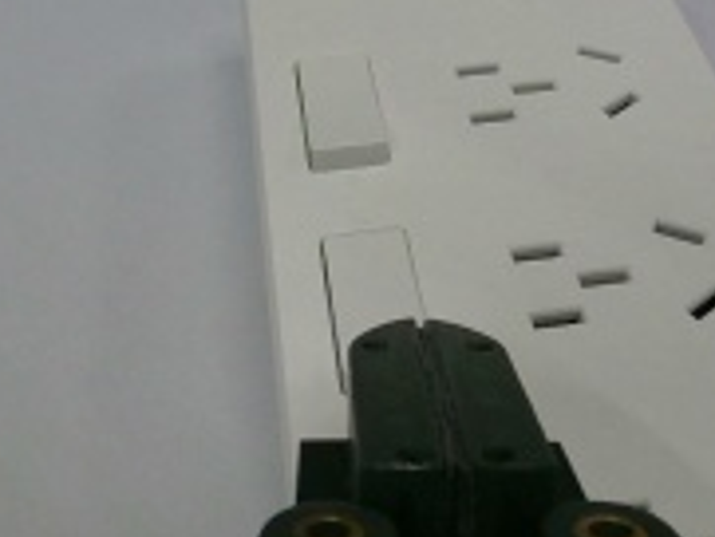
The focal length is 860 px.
Question: I want the one farther from the camera, the point at <306, 17> or the point at <49, 57>.
Answer: The point at <49, 57>

Question: Tell me the depth offset from the point at <669, 246> to the point at <171, 246>. Give it in millimetres.
Answer: 36 mm

Question: how far the point at <669, 246> from the point at <325, 45>
Give it in millimetres.
Answer: 75 mm

Question: Length of the straight line joining the point at <306, 17> and the point at <606, 290>? Give it in millimetres.
Answer: 83 mm

Question: Which lies at the greater depth: the point at <606, 290> or the point at <144, 266>?
Answer: The point at <144, 266>

Question: Any idea how far the point at <171, 246> is from the point at <144, 266>? Give it in millimetres.
Answer: 7 mm

Question: How far is the point at <325, 45> from me, looking through this camera? Give it in millimetres.
Answer: 168 mm

